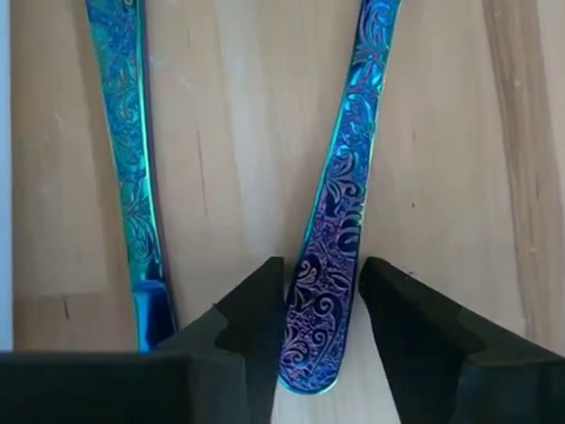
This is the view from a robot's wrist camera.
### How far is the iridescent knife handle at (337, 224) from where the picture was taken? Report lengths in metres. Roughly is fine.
0.10 m

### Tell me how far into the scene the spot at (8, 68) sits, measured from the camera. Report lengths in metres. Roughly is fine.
0.10 m

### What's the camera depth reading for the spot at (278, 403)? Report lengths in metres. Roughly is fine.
0.10 m

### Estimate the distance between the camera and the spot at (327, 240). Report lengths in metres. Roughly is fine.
0.10 m

